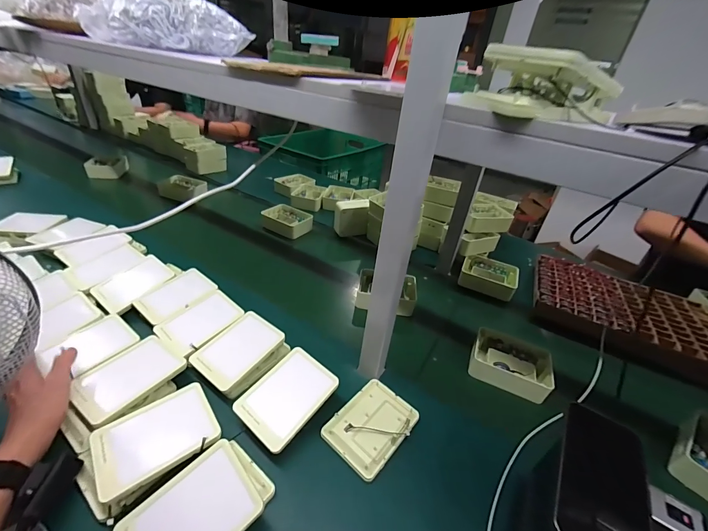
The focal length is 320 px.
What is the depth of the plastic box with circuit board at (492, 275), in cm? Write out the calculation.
Endpoints: (461, 268), (517, 286)
Physical span ≈ 16.4 cm
Span in the image = √((517 − 461)² + (286 − 268)²) = 59 px
Depth = focal length × physical span / span in the image = 320 × 16.4 / 59 = 88.9 cm
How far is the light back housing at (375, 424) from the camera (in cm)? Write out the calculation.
Endpoints: (400, 397), (342, 458)
Physical span ≈ 13.2 cm
Span in the image = √((400 − 342)² + (458 − 397)²) = 84 px
Depth = focal length × physical span / span in the image = 320 × 13.2 / 84 = 50.3 cm
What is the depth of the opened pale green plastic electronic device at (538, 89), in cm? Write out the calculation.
Endpoints: (473, 100), (612, 113)
Physical span ≈ 15.3 cm
Span in the image = √((612 − 473)² + (113 − 100)²) = 140 px
Depth = focal length × physical span / span in the image = 320 × 15.3 / 140 = 35.0 cm
